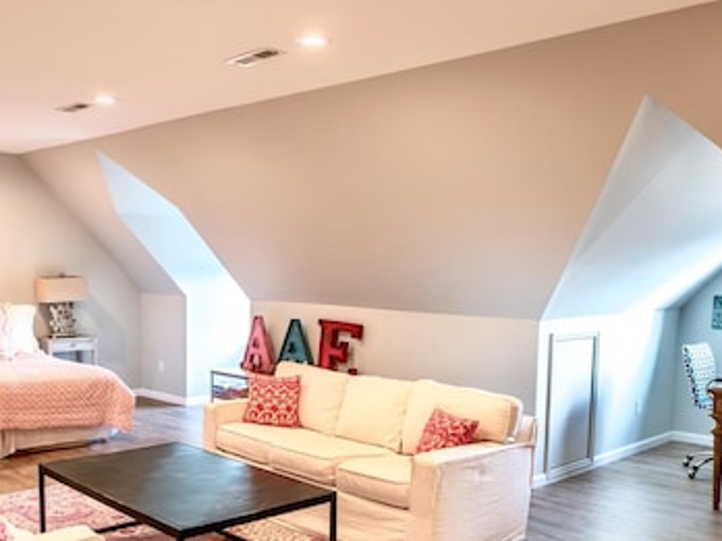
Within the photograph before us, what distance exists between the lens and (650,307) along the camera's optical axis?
621 cm

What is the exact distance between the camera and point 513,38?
11.5ft

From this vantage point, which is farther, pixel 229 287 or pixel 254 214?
pixel 229 287

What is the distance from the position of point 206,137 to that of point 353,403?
2.14 metres

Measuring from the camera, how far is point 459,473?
366 centimetres

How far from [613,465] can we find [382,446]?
230 cm

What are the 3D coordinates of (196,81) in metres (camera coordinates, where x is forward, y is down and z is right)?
(4.33, -1.02, -0.90)

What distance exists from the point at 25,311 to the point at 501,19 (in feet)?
17.8

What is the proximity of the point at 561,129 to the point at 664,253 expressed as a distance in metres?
1.75

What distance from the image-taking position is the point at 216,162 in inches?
224

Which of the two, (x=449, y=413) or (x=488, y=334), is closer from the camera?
(x=449, y=413)

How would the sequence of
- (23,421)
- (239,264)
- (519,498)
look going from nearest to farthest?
(519,498)
(23,421)
(239,264)

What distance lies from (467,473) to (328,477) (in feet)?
2.47

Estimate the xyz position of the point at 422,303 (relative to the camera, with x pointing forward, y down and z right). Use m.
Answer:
(5.72, 0.24, 0.43)

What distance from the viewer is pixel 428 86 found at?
4.15 m

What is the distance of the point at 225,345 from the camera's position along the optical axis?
8276 mm

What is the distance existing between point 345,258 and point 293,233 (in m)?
0.44

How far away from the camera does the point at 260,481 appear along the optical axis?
3.62 meters

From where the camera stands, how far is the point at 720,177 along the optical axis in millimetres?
4684

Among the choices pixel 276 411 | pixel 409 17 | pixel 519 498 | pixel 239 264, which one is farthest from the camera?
pixel 239 264

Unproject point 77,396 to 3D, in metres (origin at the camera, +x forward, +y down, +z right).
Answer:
(5.94, 0.98, -2.19)

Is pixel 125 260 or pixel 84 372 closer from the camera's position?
pixel 84 372

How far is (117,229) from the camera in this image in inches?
296
